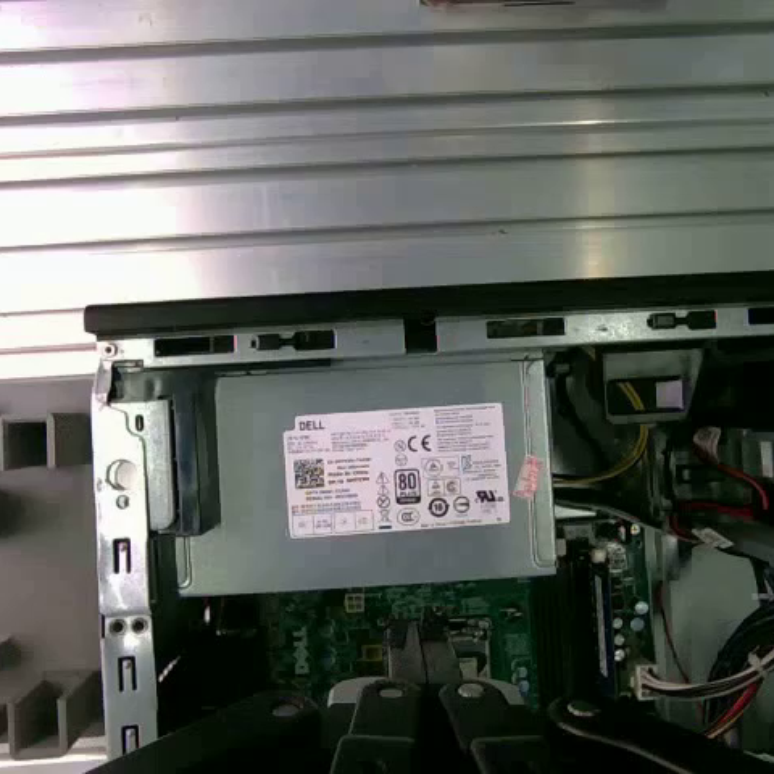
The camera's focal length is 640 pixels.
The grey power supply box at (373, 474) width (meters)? ~0.077 meters
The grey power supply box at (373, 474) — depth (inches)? ~8.9 inches
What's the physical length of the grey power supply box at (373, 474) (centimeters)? ~11.7 centimeters
